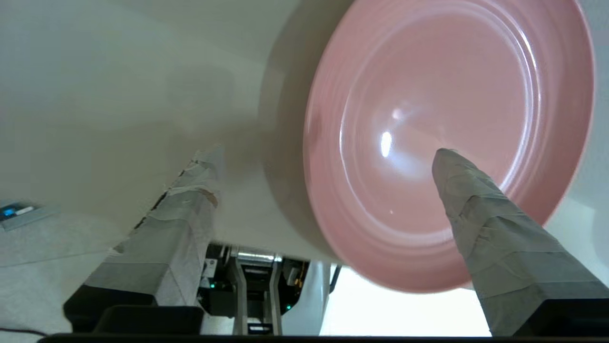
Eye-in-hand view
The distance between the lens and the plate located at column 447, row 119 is 197mm.
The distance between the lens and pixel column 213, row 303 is 1036mm.
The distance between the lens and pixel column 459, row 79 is 192mm.
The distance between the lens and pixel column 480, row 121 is 204mm.
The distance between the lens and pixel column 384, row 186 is 191mm.
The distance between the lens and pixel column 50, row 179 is 140mm.
